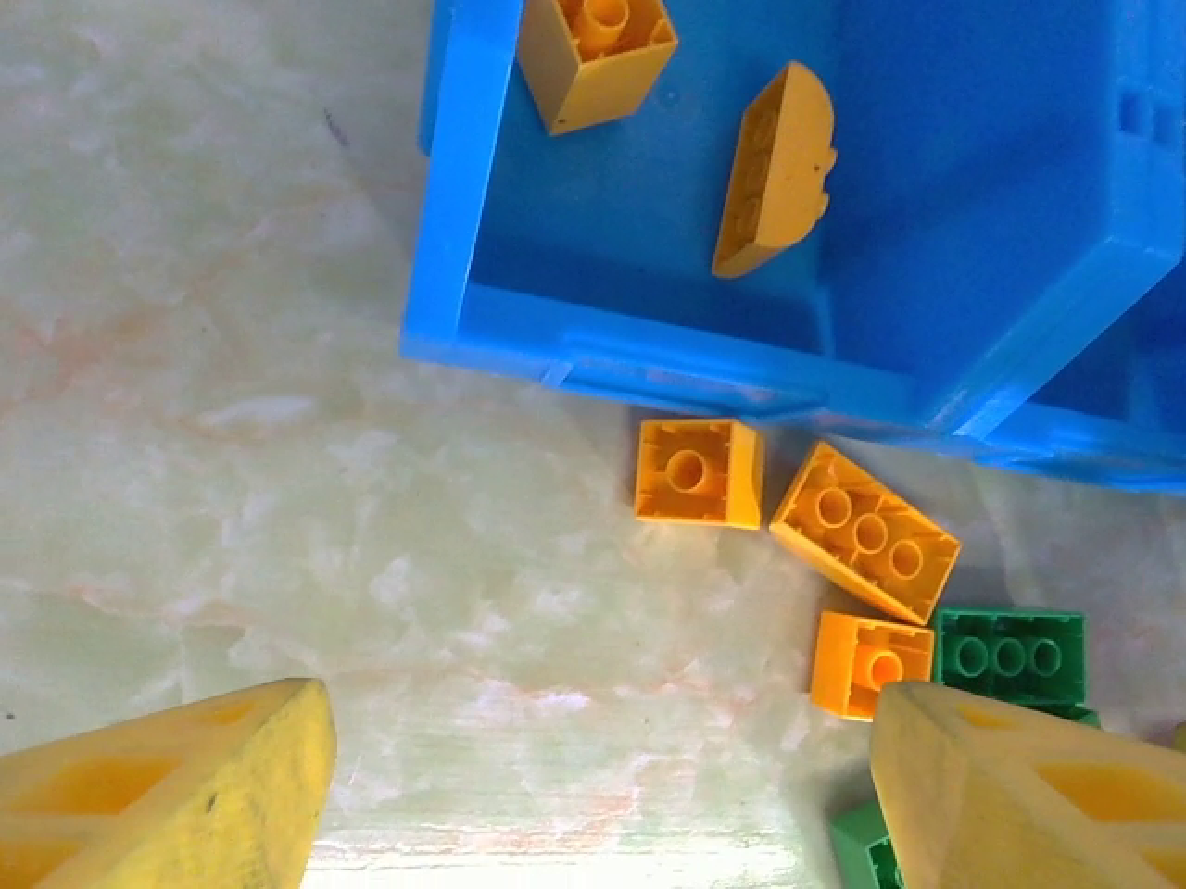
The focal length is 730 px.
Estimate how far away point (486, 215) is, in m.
0.229
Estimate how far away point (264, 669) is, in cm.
20.1
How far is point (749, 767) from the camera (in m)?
0.241
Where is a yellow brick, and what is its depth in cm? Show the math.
Pixel: (866, 532)
Edges: (834, 583), (898, 496)
Size in the image = sqrt((898 - 834)**2 + (583 - 496)**2) = 108 px
Actual size ~ 3.6 cm
Distance from the camera = focal length * actual size / size in the image = 730 * 3.6 / 108 = 24.3 cm
